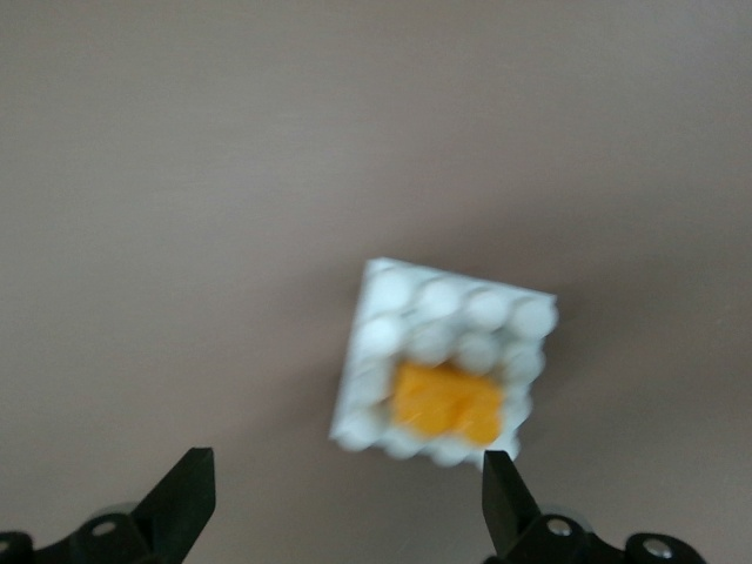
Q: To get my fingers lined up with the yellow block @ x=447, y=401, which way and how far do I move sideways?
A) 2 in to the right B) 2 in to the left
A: A)
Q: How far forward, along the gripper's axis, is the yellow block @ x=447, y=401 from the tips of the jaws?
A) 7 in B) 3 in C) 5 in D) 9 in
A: C)
